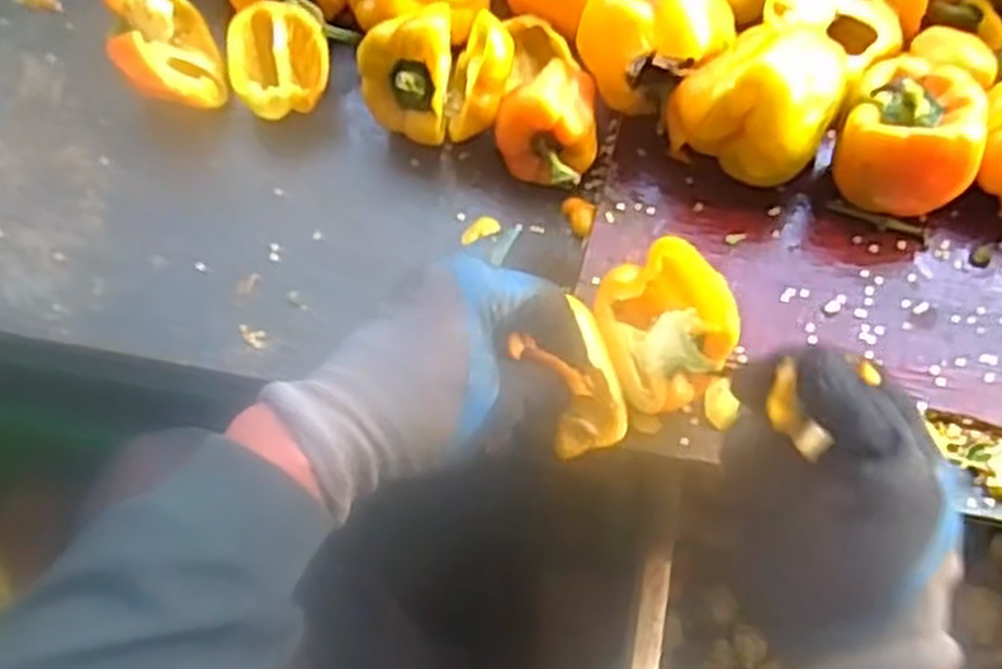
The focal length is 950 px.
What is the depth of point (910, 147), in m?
0.503
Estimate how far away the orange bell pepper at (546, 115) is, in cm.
54.8
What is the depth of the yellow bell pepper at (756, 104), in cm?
53.7
